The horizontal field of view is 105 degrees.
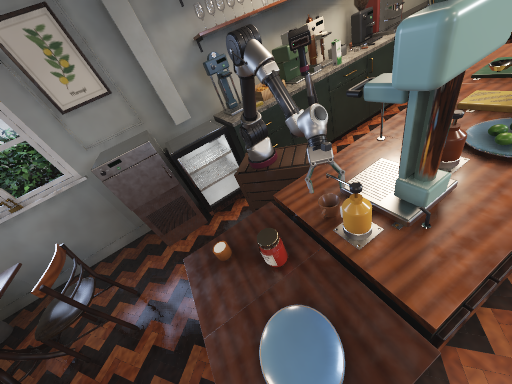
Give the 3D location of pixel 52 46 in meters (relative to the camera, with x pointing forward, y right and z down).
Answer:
(1.554, -1.600, -1.144)

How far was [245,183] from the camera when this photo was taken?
4.103ft

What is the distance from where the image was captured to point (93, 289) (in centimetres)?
145.9

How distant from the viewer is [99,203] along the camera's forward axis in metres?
2.181

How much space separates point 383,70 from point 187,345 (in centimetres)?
349.7

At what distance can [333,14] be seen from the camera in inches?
98.49

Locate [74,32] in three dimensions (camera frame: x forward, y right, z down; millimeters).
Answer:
(1581, -1452, -1276)

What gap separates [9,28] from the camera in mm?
1427

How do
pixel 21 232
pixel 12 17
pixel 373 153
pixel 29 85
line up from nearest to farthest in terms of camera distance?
pixel 373 153
pixel 12 17
pixel 29 85
pixel 21 232

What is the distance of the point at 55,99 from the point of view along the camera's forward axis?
168.4cm

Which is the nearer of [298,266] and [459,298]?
[459,298]

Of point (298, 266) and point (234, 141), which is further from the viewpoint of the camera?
point (234, 141)

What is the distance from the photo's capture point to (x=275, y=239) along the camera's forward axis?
0.552m

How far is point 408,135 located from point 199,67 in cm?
218.9

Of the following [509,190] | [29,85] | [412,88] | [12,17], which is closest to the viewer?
[412,88]

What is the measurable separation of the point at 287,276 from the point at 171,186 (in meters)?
1.645

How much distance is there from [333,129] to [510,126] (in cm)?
190.2

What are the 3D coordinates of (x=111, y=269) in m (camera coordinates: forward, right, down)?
(2.255, -1.649, 0.884)

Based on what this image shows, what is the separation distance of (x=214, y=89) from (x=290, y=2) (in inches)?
50.80

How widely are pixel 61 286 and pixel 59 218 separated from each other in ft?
2.954

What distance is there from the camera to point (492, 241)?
479mm

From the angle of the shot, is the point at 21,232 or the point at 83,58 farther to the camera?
the point at 21,232

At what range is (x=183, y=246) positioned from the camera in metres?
2.149
